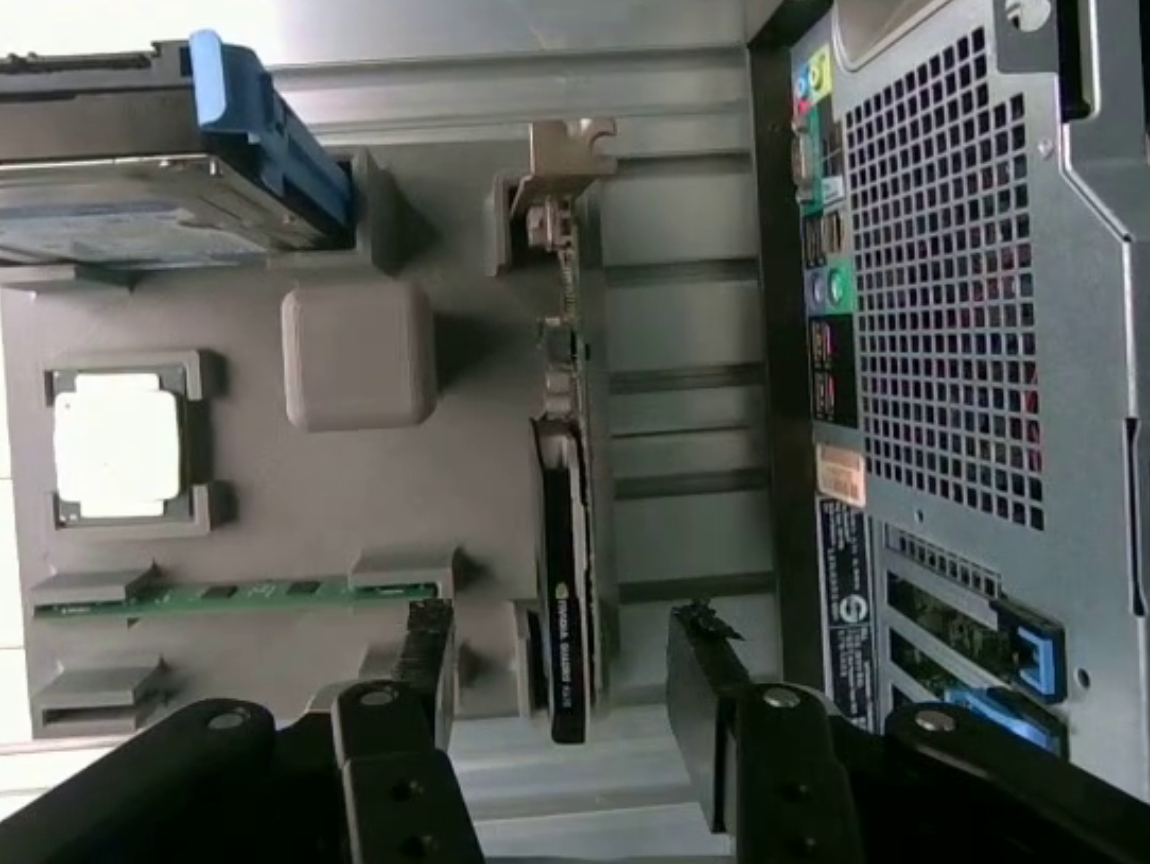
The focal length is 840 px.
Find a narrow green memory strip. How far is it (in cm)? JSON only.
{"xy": [257, 595], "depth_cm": 28.9}
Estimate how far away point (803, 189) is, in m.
0.286
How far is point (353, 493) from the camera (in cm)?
30.6
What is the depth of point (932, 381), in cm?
21.3
